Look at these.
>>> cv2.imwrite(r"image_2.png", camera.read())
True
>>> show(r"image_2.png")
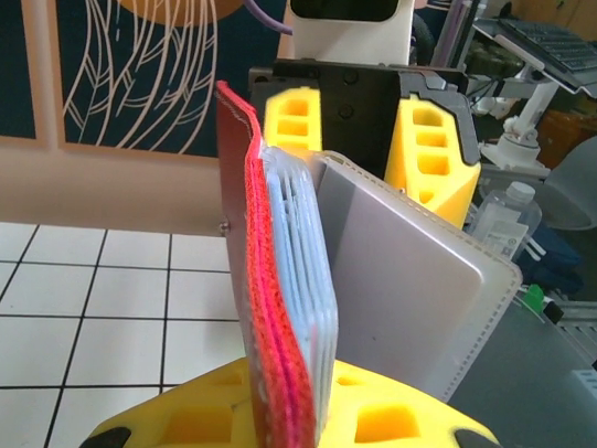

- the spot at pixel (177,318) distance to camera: 55.6 cm
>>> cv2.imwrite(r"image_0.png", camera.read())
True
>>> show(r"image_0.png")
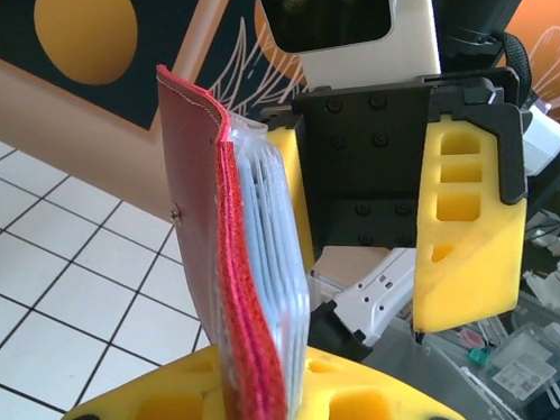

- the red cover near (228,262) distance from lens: 7.1 cm
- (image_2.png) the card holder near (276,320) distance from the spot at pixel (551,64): 67.8 cm
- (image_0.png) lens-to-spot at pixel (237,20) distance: 68.7 cm
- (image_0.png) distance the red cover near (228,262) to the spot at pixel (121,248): 63.8 cm
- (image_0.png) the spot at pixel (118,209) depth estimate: 73.9 cm
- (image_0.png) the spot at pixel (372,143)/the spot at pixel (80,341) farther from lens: the spot at pixel (80,341)
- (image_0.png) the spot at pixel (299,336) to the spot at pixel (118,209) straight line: 72.3 cm
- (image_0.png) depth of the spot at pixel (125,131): 77.9 cm
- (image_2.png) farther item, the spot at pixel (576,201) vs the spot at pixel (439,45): the spot at pixel (576,201)
